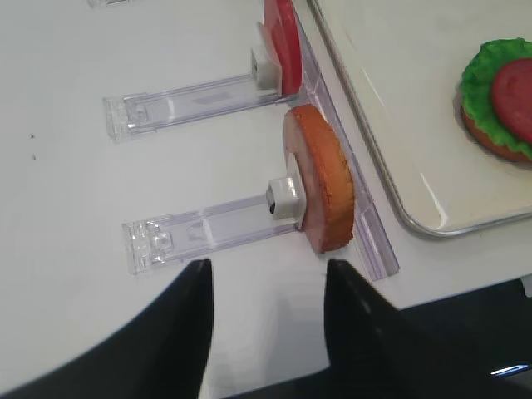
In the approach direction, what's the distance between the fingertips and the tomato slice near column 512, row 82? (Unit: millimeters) 225mm
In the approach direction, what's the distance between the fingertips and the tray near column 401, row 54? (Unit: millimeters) 284mm
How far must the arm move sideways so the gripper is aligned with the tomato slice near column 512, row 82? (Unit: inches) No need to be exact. 8in to the right
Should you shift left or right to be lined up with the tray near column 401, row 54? right
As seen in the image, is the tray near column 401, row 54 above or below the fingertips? above
